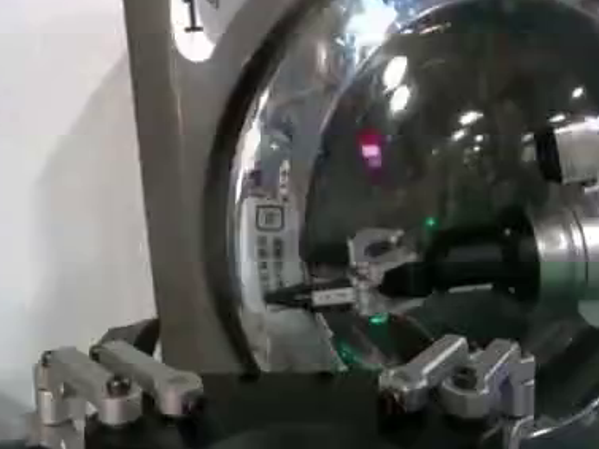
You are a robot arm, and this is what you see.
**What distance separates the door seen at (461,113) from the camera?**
I'd estimate 53.6 cm.

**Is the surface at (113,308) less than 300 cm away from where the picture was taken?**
yes

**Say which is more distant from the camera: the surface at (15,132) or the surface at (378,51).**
The surface at (15,132), by depth.

